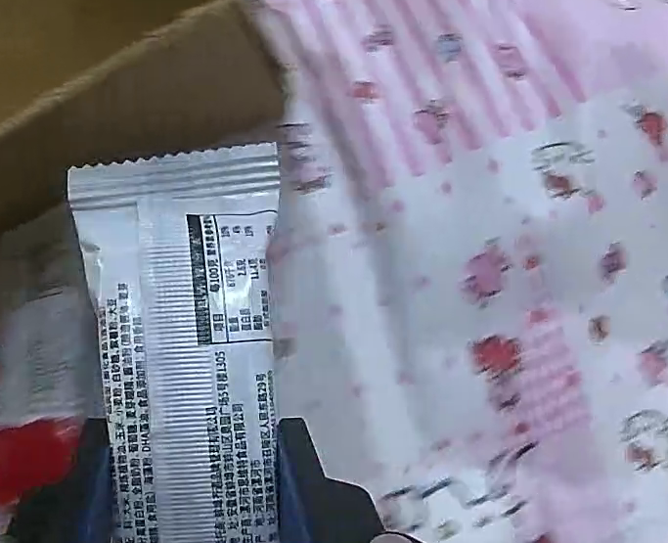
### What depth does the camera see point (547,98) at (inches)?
roughly 6.8 in

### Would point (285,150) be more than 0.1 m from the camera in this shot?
yes

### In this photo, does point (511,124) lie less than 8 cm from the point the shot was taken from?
no

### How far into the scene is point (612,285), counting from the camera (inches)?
roughly 6.5 in

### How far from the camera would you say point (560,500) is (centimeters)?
roughly 15.7 cm

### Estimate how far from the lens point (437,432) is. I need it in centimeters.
roughly 16.6 cm

